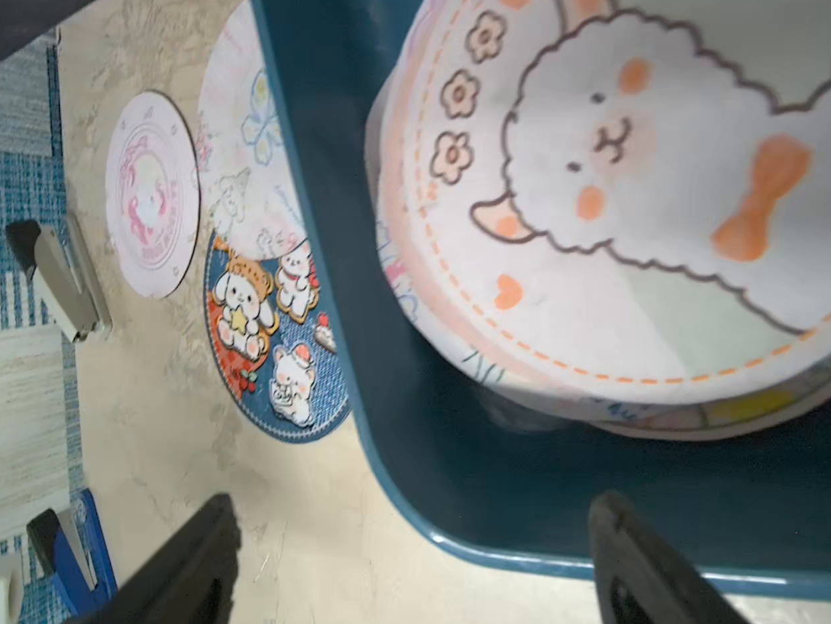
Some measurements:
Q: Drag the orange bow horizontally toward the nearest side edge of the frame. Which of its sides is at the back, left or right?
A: Left
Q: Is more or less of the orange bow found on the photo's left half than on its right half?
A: Less
